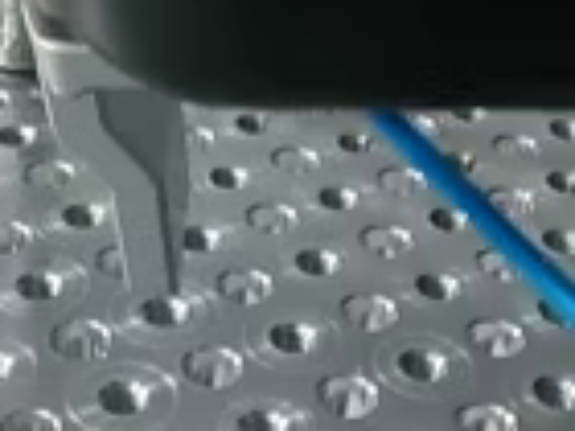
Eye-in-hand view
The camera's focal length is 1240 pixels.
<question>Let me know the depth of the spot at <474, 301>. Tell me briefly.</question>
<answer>200 mm.</answer>
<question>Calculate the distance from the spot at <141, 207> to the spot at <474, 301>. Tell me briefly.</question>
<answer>Just about 63 mm.</answer>
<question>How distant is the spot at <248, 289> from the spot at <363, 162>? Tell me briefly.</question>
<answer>Roughly 46 mm.</answer>
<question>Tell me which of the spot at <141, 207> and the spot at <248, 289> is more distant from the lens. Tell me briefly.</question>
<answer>The more distant is the spot at <248, 289>.</answer>
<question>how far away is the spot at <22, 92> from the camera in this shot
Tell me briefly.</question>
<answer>That's 242 mm.</answer>
